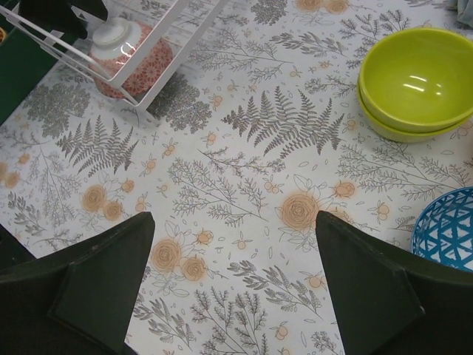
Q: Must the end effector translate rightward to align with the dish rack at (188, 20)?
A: no
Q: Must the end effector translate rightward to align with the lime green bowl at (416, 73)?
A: yes
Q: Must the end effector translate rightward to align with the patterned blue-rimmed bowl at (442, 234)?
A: yes
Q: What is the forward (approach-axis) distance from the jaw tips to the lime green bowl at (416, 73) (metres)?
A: approx. 0.204 m
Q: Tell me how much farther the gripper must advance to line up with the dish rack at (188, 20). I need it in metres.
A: approx. 0.430 m
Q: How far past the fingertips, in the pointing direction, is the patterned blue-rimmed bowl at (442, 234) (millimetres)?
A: approx. 56 mm
